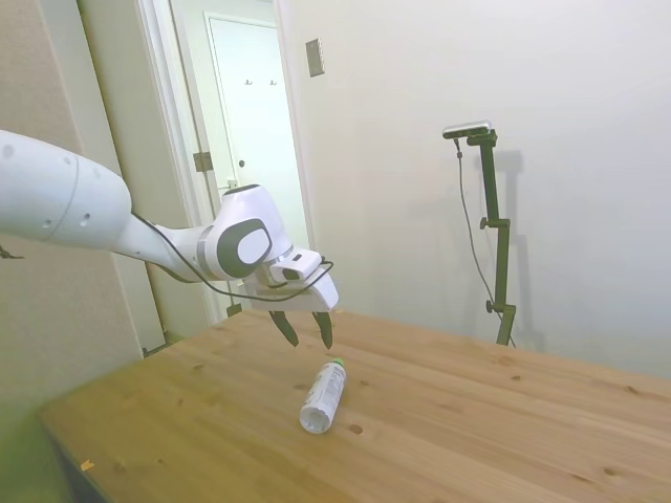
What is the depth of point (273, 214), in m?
0.721
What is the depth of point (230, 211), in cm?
67.5
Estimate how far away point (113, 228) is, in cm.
49.5
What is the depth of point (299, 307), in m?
0.783
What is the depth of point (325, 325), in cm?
79.9
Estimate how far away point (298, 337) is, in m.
0.876
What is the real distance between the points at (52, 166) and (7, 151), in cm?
3.9
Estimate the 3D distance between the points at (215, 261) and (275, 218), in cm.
13.9
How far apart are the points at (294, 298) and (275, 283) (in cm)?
5.2
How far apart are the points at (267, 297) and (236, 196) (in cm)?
22.3
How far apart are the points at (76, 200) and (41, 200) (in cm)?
3.2
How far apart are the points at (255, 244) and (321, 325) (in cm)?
22.2
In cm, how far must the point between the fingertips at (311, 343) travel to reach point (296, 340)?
4.0
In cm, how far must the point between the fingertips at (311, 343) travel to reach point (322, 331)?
6.5
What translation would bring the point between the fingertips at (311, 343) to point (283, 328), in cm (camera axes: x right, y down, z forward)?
-5.9, -3.0, 0.3
